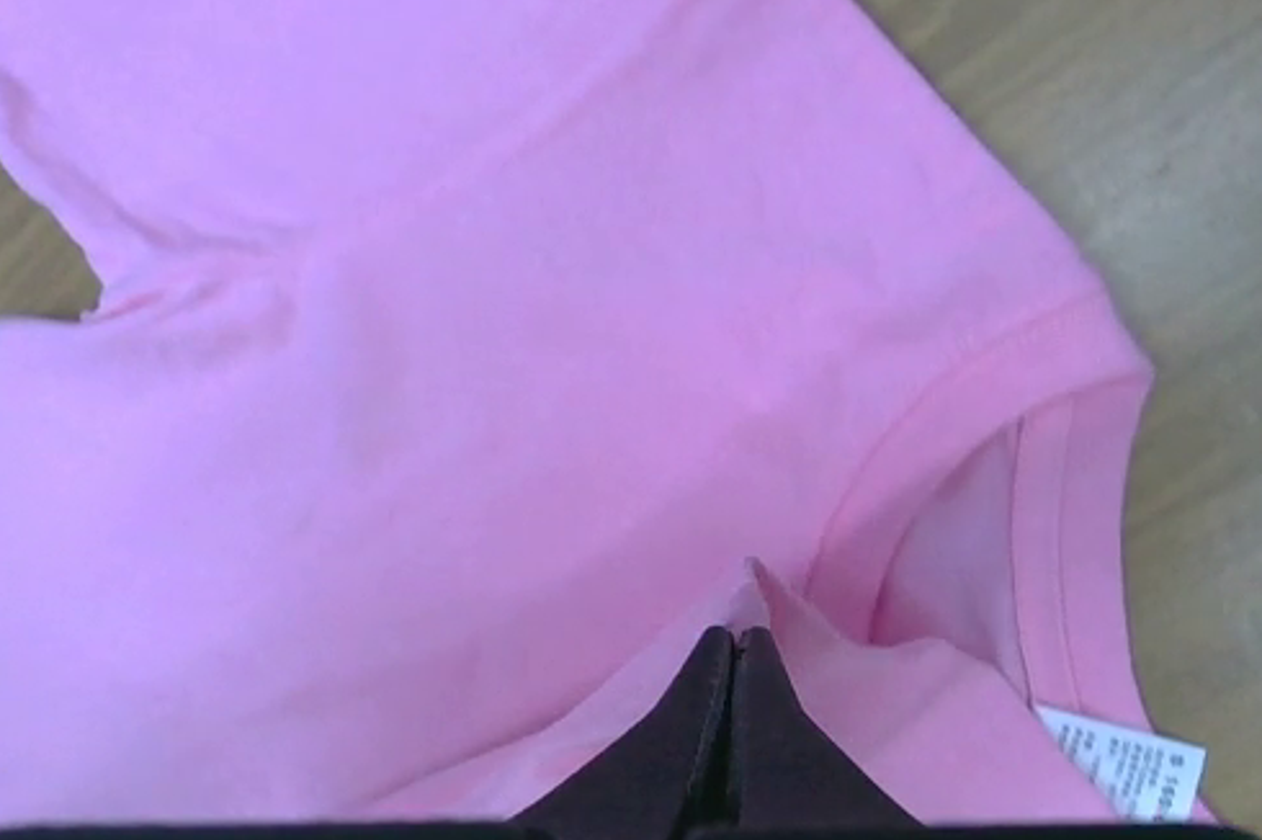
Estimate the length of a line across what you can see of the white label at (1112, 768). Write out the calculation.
Real size: about 1.7 cm
Edges: (1105, 797), (1123, 727)
Size in the image = sqrt((1123 - 1105)^2 + (797 - 727)^2) = 72 px
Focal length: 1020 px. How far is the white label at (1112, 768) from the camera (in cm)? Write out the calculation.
Distance = focal length * real size / size in the image = 1020 * 1.7 / 72 = 24.1 cm
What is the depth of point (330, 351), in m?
0.272
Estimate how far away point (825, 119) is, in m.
0.230
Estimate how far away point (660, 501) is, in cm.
25.5
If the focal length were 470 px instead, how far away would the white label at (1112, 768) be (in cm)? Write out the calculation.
Distance = focal length * real size / size in the image = 470 * 1.7 / 72 = 11.1 cm
